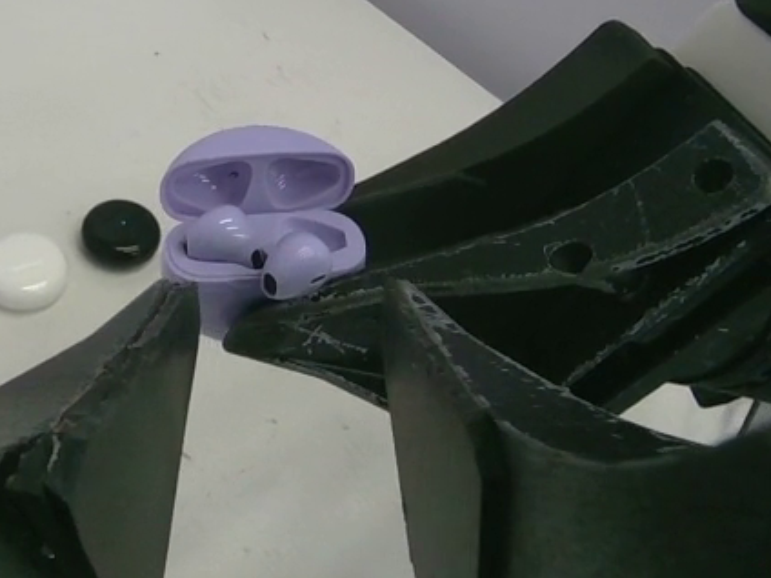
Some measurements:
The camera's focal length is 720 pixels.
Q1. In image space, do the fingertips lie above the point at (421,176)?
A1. No.

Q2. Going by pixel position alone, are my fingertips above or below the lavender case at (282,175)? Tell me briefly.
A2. In the picture, the fingertips are below the lavender case at (282,175).

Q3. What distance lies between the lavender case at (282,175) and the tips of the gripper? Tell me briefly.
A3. Right now, the lavender case at (282,175) is 3.4 cm from the gripper tips.

